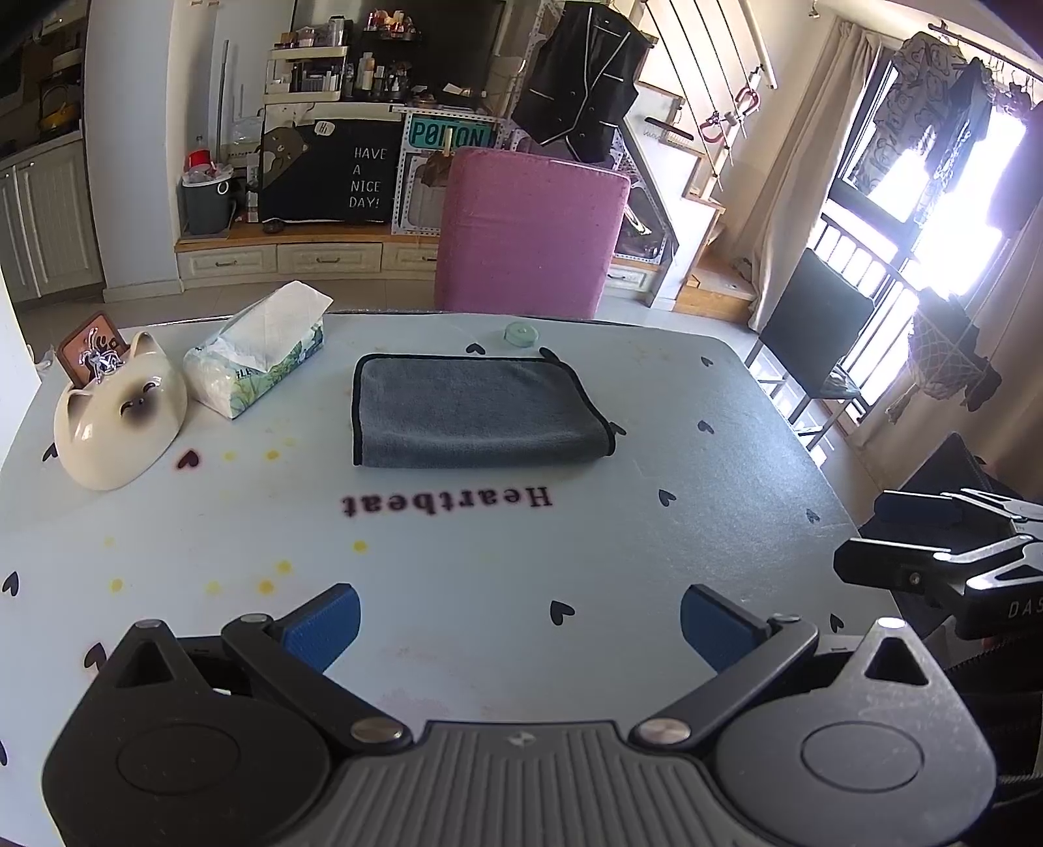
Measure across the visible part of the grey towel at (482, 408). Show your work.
Actual span ~ 29.4 cm
Opposite edges: (352, 413), (593, 405)
Span in pixels = sqrt((593 - 352)**2 + (413 - 405)**2) = 241 px
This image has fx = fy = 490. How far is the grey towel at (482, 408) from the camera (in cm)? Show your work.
Distance from the camera = focal length * actual span / span in pixels = 490 * 29.4 / 241 = 59.8 cm
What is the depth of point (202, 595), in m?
0.36
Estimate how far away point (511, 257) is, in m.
1.85
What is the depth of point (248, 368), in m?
0.46
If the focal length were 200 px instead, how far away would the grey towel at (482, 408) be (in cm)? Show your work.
Distance from the camera = focal length * actual span / span in pixels = 200 * 29.4 / 241 = 24.4 cm
